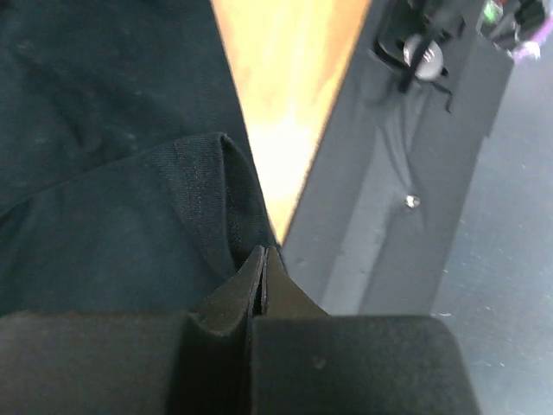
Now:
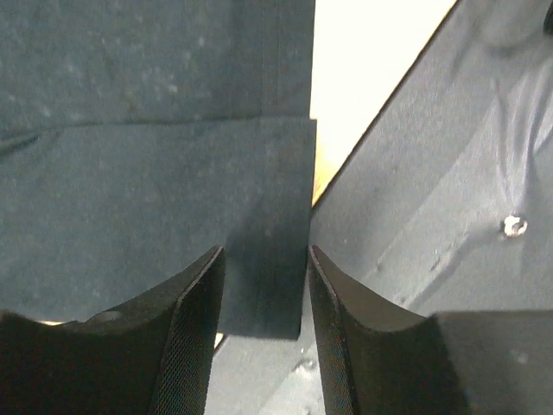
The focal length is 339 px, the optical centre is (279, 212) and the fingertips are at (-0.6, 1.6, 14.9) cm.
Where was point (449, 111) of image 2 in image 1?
[355, 140]
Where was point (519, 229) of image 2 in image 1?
[416, 202]
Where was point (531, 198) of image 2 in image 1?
[415, 181]
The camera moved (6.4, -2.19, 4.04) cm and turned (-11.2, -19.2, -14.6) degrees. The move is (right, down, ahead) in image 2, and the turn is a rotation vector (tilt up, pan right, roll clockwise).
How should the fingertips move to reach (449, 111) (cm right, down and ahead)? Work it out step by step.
Same point in image 1: (355, 140)
Lens distortion: small
Without the rotation = (355, 140) rotated by (11.2, 19.2, 14.6) degrees = (529, 92)
Shift in x = 529 − 449 = 80 px
Pixels from centre = 529 − 279 = 250 px
Depth = (focal length × move right − pixels from centre × move ahead) ÷ shift = (339 × 6.4 − 250 × 4.04) ÷ 80 = (2169.6 − 1010) ÷ 80 = 1159.6 ÷ 80 = 14.5 cm
Right of the camera ≈ 7.4 cm
Down from the camera ≈ -4.4 cm
From the fingertips = (right, down, depth) − fingertips = (7.4, -4.4, 14.5) − (-0.6, 1.6, 14.9) = (8.0, -6.0, -0.4) cm
Between the fingers? no
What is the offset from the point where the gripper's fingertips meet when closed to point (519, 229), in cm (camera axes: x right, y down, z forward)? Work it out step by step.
Same point in image 1: (416, 202)
Lens distortion: small
Without the rotation = (416, 202) rotated by (11.2, 19.2, 14.6) degrees = (586, 186)
Shift in x = 586 − 519 = 67 px
Pixels from centre = 586 − 279 = 307 px
Depth = (focal length × move right − pixels from centre × move ahead) ÷ shift = (339 × 6.4 − 307 × 4.04) ÷ 67 = (2169.6 − 1240.28) ÷ 67 = 929.32 ÷ 67 = 13.9 cm
Right of the camera ≈ 10.0 cm
Down from the camera ≈ 0.7 cm
From the fingertips = (right, down, depth) − fingertips = (10.0, 0.7, 13.9) − (-0.6, 1.6, 14.9) = (10.6, -0.9, -1.0) cm
Between the fingers? no
